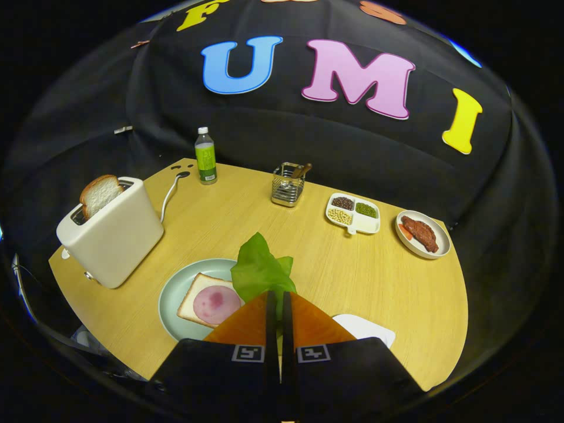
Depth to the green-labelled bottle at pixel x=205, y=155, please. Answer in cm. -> 55.0cm
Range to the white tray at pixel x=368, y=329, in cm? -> 23.8cm
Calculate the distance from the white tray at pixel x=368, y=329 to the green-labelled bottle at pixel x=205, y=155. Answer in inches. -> 25.6in
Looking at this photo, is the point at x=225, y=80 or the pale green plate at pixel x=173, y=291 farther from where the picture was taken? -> the point at x=225, y=80
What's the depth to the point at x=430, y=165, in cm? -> 52.5cm
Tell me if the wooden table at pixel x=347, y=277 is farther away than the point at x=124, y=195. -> yes
